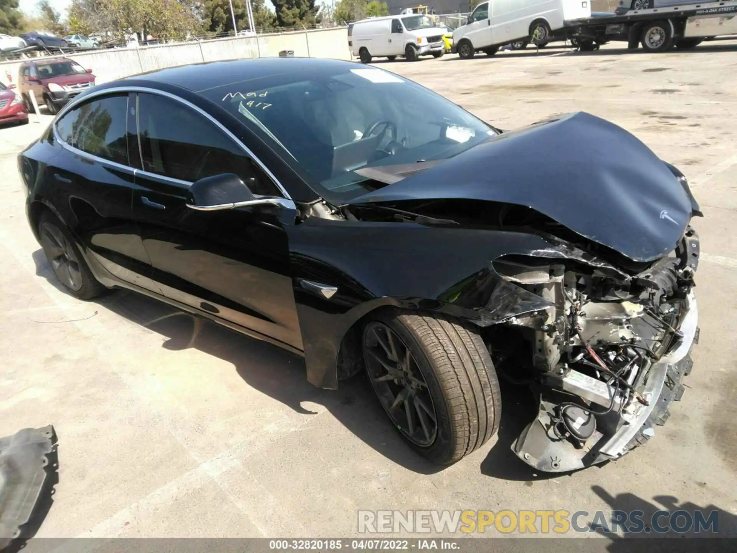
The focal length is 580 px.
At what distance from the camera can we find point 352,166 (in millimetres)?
3021

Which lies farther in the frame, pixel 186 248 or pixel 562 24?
pixel 562 24

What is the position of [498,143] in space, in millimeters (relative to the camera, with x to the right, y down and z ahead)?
(679, -693, 3033)

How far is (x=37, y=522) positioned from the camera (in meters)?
2.62

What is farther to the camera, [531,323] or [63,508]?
[63,508]

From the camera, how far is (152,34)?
132 ft

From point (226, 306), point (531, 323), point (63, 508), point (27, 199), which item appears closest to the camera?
point (531, 323)

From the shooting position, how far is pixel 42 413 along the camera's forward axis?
11.1 ft

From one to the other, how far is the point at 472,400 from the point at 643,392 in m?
0.79

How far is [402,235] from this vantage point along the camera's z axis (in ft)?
8.00

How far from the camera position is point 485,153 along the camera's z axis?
2.87m

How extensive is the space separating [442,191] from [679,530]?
1.66 meters

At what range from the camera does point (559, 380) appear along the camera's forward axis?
245cm

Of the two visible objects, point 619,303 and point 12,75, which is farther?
point 12,75

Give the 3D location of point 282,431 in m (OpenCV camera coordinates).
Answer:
(-0.45, 0.82, 3.05)

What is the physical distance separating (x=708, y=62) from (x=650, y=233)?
15.8 m

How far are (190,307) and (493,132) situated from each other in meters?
2.21

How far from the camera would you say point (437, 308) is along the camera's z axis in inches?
91.5

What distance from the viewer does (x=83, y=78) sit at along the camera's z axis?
17922mm

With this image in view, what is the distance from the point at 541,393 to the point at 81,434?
2.44 m

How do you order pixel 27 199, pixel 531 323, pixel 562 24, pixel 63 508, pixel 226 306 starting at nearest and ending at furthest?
pixel 531 323 < pixel 63 508 < pixel 226 306 < pixel 27 199 < pixel 562 24

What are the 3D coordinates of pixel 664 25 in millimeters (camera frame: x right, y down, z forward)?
(9089, -7721, 17844)

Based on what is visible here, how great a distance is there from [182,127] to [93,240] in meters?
1.32
